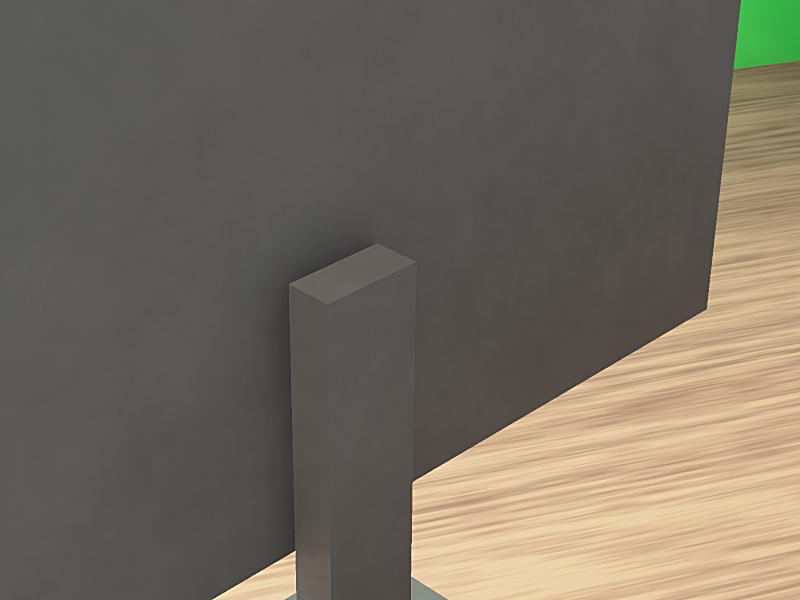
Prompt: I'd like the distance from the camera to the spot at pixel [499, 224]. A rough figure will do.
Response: Close to 885 millimeters.

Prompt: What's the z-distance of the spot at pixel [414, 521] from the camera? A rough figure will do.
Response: 1098 millimeters.

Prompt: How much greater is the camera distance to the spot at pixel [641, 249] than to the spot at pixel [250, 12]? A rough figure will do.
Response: Close to 278 millimeters.

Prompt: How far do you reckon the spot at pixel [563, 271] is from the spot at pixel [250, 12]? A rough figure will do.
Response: Approximately 290 millimeters.

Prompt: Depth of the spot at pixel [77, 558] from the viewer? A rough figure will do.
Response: Roughly 754 millimeters.

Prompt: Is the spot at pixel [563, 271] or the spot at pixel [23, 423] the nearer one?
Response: The closer one is the spot at pixel [23, 423].

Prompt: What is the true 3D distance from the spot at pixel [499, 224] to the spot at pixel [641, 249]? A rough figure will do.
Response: Roughly 135 millimeters.

